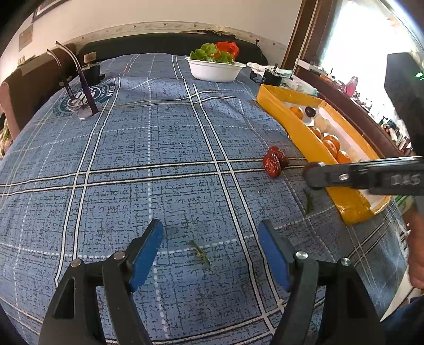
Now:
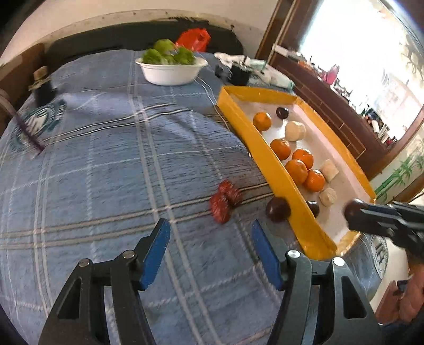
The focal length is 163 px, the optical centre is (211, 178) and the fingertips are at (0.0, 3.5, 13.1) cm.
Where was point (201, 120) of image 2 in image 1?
[247, 106]
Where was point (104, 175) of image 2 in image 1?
[164, 133]
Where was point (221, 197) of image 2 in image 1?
[273, 155]
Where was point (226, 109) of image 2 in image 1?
[265, 102]
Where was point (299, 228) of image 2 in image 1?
[336, 194]
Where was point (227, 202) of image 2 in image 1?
[278, 160]
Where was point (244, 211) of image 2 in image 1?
[289, 174]
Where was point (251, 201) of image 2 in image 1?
[294, 167]
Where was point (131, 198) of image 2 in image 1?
[192, 151]
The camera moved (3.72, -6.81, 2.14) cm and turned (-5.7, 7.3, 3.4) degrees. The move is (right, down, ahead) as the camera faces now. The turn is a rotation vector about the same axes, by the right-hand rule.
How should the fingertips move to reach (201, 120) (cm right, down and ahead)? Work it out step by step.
Match in image 1: (247, 106)
Lens distortion: too large to triangulate
Estimated depth ≈ 22.8 cm
Right of the camera ≈ -1.4 cm
Down from the camera ≈ -8.5 cm
Offset = (right, down, depth) - fingertips = (-1.4, -8.5, 22.8) - (0.0, 3.5, 13.1) = (-1.4, -12.0, 9.7) cm
Would the fingertips close on that exact spot? no
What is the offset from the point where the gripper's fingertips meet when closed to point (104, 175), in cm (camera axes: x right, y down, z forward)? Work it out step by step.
Match in image 1: (164, 133)
Lens distortion: significant, but it mostly cancels in the depth
Corrected for the turn = (164, 133) rotated by (5.7, -7.3, -3.4) degrees = (135, 116)
Shift in y = 116 - 175 = -59 px
Pixels from centre = 116 - 178 = -62 px
Depth = (focal length · move down - pixels from centre · move ahead) / shift = (163 · (-6.81) - (-62) · 2.14) / (-59) = (-1110.03 - (-132.68)) / (-59) = -977.35 / (-59) = 16.6 cm
Right of the camera ≈ -12.9 cm
Down from the camera ≈ -0.4 cm
Offset = (right, down, depth) - fingertips = (-12.9, -0.4, 16.6) - (0.0, 3.5, 13.1) = (-12.9, -3.9, 3.5) cm
Would the fingertips close on that exact spot? no
